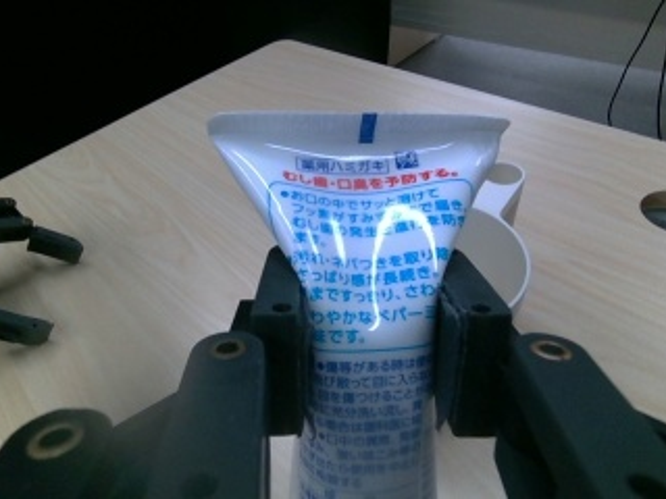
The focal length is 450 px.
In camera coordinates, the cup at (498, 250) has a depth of 21.9 cm.
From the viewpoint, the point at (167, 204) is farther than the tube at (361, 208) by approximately 33.5 cm.
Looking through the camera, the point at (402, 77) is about 53.7 cm away.
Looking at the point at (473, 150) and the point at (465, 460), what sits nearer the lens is the point at (473, 150).
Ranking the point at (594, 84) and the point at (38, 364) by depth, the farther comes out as the point at (594, 84).
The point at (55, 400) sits 29.0 cm from the camera.
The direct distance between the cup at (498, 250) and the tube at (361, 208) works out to 15.1 cm.
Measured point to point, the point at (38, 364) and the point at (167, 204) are 17.3 cm apart.
